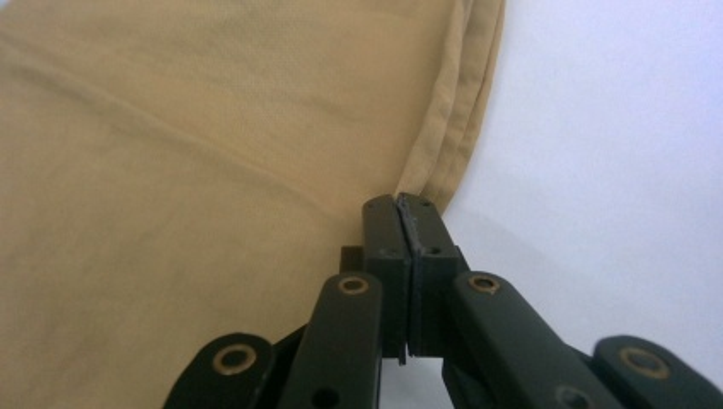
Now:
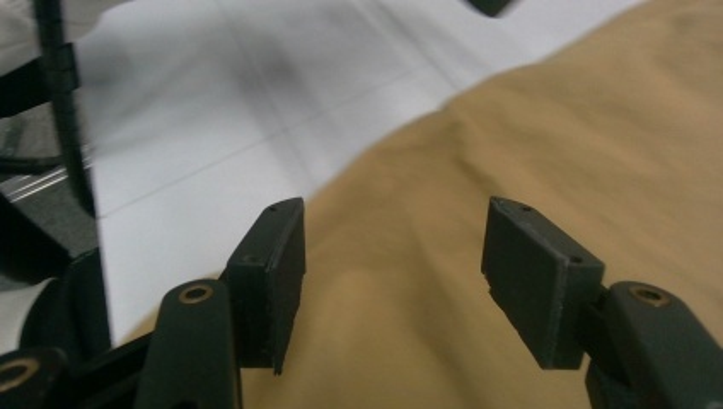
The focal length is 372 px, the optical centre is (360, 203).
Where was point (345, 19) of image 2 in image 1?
out of view
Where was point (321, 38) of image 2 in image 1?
out of view
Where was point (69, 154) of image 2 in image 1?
out of view
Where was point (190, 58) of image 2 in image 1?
out of view
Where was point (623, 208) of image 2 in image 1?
[60, 64]
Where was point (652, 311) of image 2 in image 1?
on the gripper
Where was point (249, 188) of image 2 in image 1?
out of view
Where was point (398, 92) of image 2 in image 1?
out of view
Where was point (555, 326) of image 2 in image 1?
on the gripper
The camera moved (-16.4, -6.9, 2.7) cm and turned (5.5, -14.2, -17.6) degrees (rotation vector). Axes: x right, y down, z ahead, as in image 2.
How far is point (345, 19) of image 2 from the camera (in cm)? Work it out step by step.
Match in image 1: out of view, so can't triangulate
Depth by eye ≈ 24.2 cm
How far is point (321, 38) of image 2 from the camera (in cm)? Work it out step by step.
Match in image 1: out of view, so can't triangulate
Depth by eye ≈ 23.6 cm
